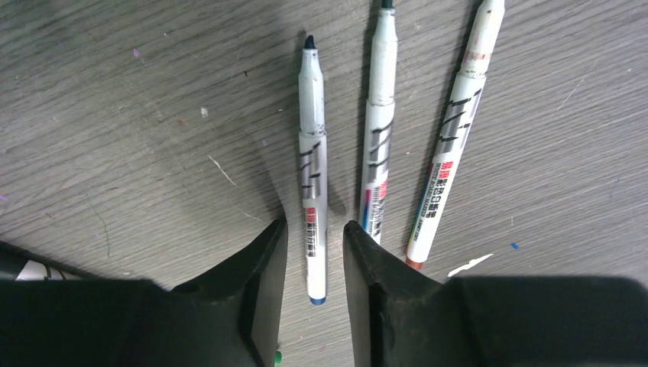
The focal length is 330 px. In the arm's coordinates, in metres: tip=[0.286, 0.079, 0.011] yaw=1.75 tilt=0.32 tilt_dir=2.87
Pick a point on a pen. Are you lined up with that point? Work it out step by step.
Pen: at (471, 76)
Spot straight below the gripper: (313, 227)
Error right in the image ≈ 0.054 m
Error up in the image ≈ 0.067 m
Image right, in the arm's axes = (cos(yaw), sin(yaw)) = (cos(1.75), sin(1.75)) = (-0.178, 0.984)
Image up, in the arm's axes = (-sin(yaw), cos(yaw)) = (-0.984, -0.178)
Move = error right × image right + error up × image up = 0.054 × (-0.178, 0.984) + 0.067 × (-0.984, -0.178) = (-0.076, 0.041) m
Target = tip + move = (0.286, 0.079) + (-0.076, 0.041) = (0.210, 0.120) m
Length of the move = √((-0.076)² + 0.041²) = 0.086 m
Lined up (within 0.02 m)? 0.086 ≥ 0.02, so no
